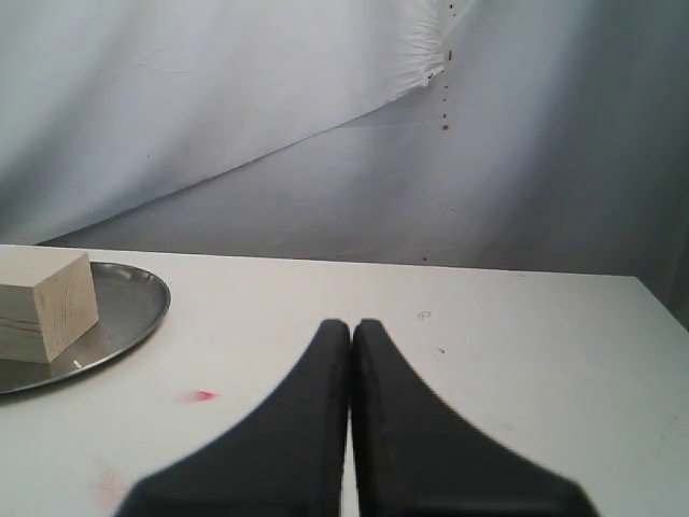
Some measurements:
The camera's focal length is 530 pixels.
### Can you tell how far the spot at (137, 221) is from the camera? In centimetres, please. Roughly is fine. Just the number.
100

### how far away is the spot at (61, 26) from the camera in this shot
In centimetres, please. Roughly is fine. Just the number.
87

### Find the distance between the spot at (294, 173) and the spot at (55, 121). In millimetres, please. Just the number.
422

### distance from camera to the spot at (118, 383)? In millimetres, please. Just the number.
465

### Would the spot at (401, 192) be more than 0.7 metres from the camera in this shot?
Yes

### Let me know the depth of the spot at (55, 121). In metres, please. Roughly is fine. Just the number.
0.93

